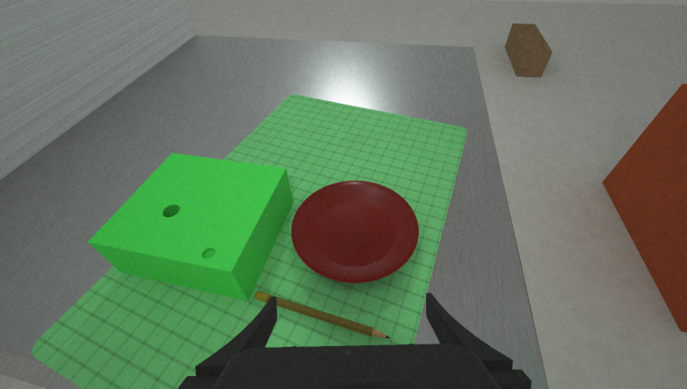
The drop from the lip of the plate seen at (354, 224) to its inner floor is 1.4 cm.
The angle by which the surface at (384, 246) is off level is 0°.
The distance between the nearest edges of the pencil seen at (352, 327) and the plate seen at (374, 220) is 3.3 cm.
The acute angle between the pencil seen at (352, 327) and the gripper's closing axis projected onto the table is 19°.
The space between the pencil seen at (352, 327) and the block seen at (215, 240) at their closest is 0.7 cm.
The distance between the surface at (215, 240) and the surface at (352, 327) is 16.0 cm.
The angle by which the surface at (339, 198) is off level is 23°.
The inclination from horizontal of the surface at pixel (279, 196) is 90°.
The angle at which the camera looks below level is 47°.
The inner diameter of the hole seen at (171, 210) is 1.8 cm.
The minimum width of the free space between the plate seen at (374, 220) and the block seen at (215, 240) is 1.6 cm.
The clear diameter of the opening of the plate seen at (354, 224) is 15.1 cm.
